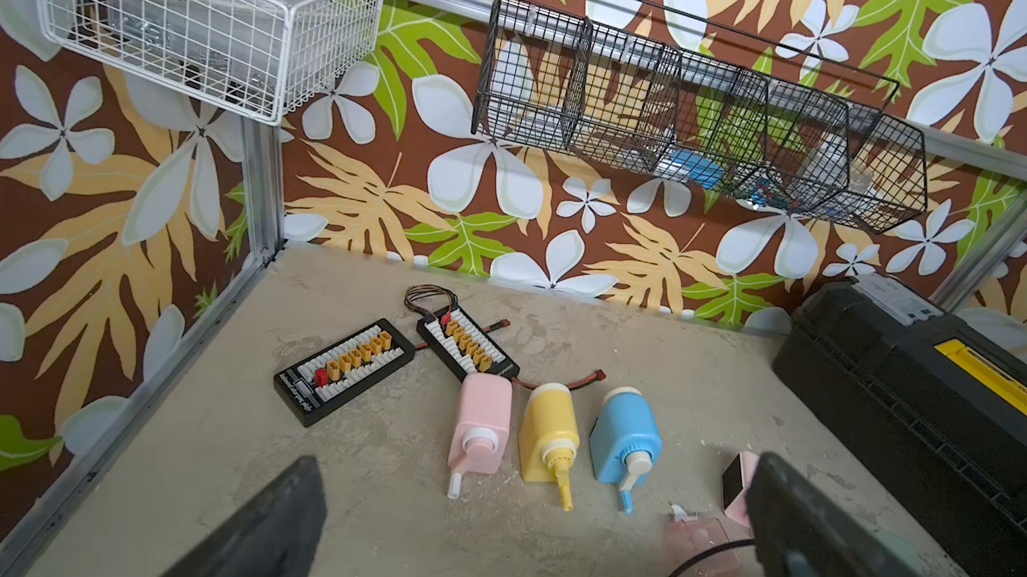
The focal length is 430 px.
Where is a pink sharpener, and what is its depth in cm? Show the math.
Pixel: (484, 406)
Opposite edges: (453, 433), (506, 443)
Apparent size = sqrt((506 - 453)^2 + (443 - 433)^2) = 54 px
Actual size: about 5.3 cm
Distance from the camera = focal length * actual size / apparent size = 430 * 5.3 / 54 = 42.2 cm
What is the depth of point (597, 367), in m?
0.638
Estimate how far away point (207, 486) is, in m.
0.392
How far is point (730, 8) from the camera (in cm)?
56.4
